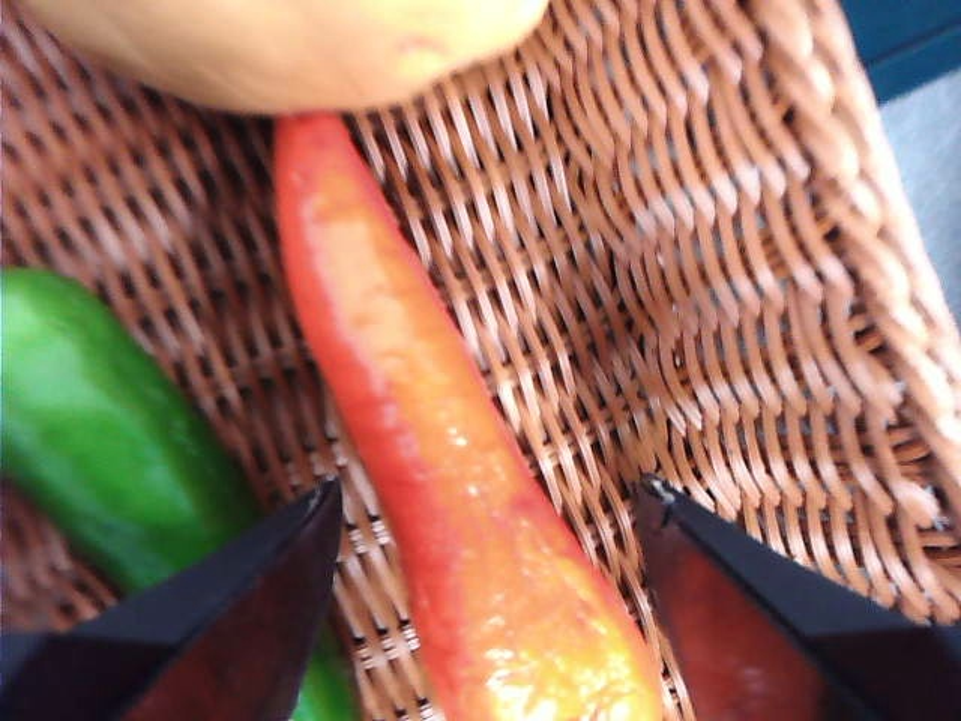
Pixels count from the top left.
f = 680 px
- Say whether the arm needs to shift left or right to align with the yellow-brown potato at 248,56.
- Left
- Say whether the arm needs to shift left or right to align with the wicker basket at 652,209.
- Right
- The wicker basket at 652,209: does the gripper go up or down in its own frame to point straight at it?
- Up
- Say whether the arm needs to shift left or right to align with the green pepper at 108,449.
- Left
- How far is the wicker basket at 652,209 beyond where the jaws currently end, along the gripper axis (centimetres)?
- 3.6 centimetres
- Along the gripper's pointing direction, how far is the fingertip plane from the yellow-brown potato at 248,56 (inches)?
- 0.3 inches
